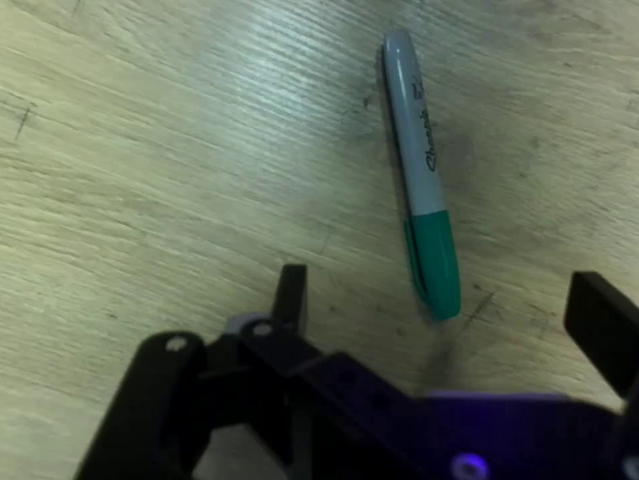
- farther from camera: the green cap located at <436, 263> than the point at <298, 426>?
A. No
B. Yes
- B
- Quick one: depth of the point at <34, 54>?
A. 10cm
B. 15cm
C. 24cm
D. 37cm
- C
- I want to know how far the green cap located at <436, 263> is from the point at <298, 426>.
A. 10cm
B. 7cm
C. 22cm
D. 15cm
- D
